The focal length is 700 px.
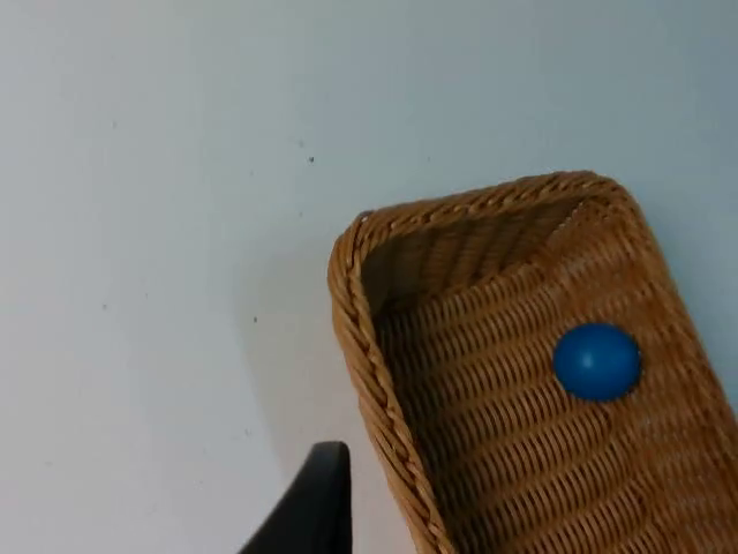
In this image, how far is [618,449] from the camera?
15.89 inches

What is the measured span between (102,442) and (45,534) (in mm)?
43

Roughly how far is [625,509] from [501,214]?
17.8 cm

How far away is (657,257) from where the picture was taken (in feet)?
1.28

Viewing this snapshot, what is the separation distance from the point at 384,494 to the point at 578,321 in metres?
0.15

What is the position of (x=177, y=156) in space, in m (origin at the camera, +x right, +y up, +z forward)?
(-0.103, 0.070, 0.372)

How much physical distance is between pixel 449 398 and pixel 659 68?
1.103 ft

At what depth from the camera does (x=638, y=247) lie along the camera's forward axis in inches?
15.46

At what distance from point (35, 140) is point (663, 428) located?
0.36 m

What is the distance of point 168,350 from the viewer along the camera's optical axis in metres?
0.34

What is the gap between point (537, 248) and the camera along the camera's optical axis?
1.384 ft

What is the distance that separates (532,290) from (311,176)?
14.6 centimetres

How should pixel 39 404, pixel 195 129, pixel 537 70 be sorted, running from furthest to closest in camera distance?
pixel 537 70 → pixel 195 129 → pixel 39 404

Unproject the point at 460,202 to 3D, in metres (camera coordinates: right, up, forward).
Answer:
(0.043, 0.043, 0.346)

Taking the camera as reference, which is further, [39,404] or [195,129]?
[195,129]

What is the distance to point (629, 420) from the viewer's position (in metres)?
0.41

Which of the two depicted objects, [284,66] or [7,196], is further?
[284,66]

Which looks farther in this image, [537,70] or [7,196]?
[537,70]

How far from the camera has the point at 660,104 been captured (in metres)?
0.54

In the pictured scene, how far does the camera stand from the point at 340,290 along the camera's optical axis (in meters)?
0.31

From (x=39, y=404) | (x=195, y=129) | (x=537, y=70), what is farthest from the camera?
(x=537, y=70)

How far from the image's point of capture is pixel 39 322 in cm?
32.3

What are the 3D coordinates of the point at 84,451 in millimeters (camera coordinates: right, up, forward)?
(-127, -71, 314)
